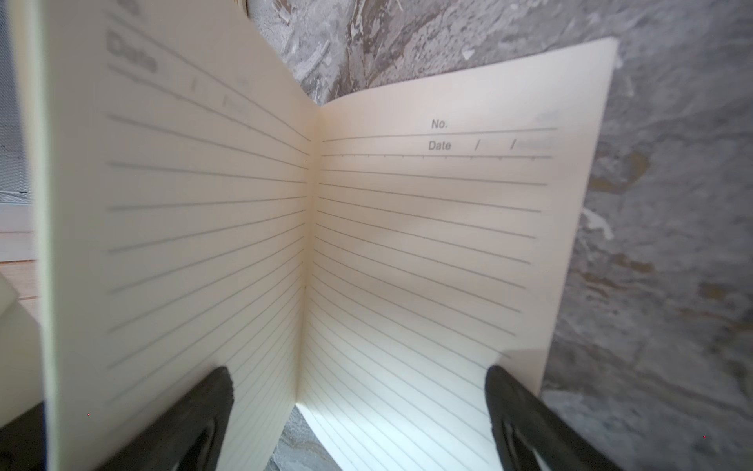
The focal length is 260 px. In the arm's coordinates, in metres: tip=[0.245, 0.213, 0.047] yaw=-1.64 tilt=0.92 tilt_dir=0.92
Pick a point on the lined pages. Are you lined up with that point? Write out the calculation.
Lined pages: at (408, 245)
Where the gripper would land if it went straight down: (422, 352)
Error right in the image ~ -0.008 m
Error up in the image ~ 0.046 m
Image right, in the arm's axes = (cos(yaw), sin(yaw)) = (cos(-1.64), sin(-1.64)) = (-0.069, -0.998)
Image up, in the arm's axes = (-sin(yaw), cos(yaw)) = (0.998, -0.069)
Move = error right * image right + error up * image up = -0.008 * (-0.069, -0.998) + 0.046 * (0.998, -0.069) = (0.046, 0.005) m
Target = tip + move = (0.245, 0.213) + (0.046, 0.005) = (0.291, 0.218) m
Length of the move = sqrt(0.046**2 + 0.005**2) = 0.046 m
Lined up (within 0.02 m)? 0.046 >= 0.02, so no
